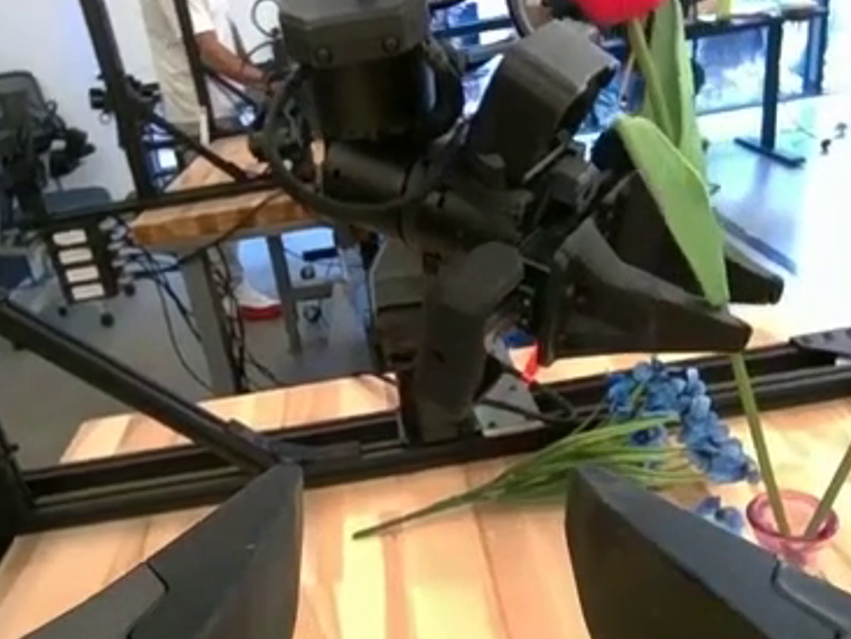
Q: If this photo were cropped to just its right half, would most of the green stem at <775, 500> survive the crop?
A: yes
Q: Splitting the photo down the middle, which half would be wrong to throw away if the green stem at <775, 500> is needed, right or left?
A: right
